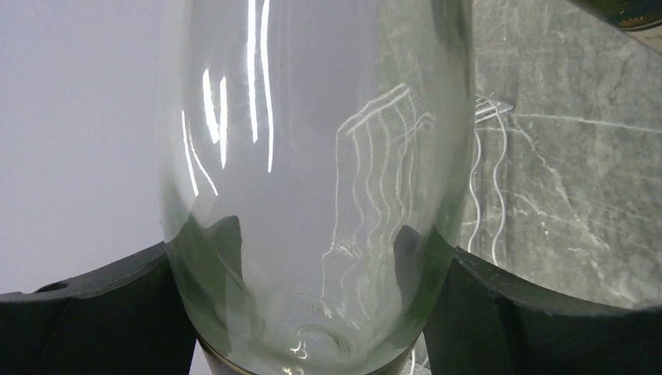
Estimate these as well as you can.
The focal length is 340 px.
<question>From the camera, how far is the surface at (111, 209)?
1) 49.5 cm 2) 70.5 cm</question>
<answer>1) 49.5 cm</answer>
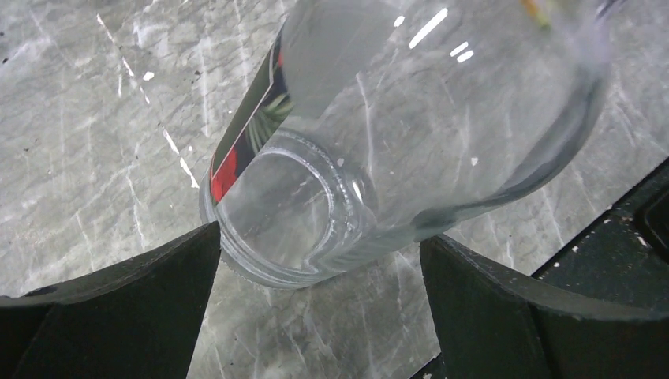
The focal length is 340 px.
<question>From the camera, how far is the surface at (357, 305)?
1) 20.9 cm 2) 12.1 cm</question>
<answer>1) 20.9 cm</answer>
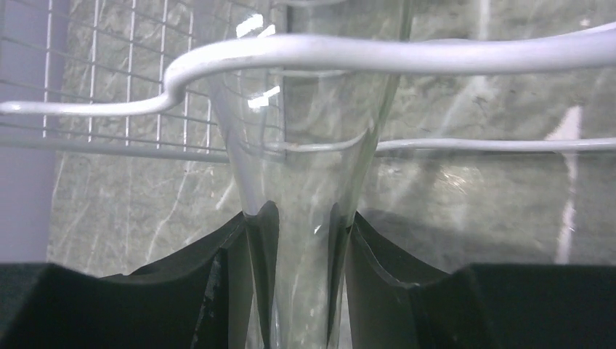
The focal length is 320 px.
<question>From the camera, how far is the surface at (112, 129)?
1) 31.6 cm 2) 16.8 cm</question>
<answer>1) 31.6 cm</answer>
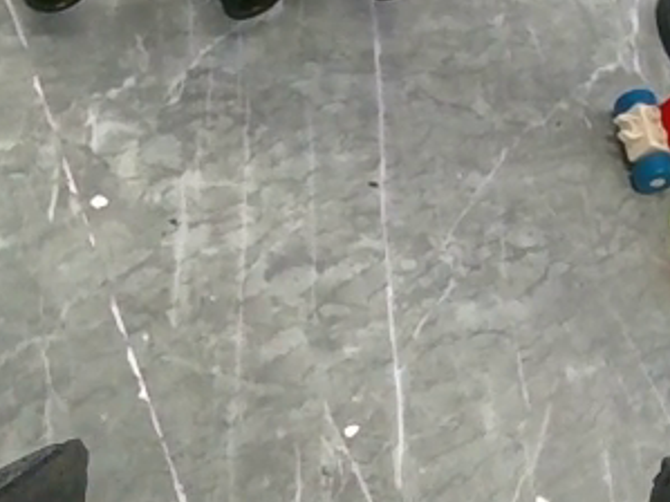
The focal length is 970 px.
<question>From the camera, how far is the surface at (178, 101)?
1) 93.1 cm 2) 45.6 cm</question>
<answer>2) 45.6 cm</answer>
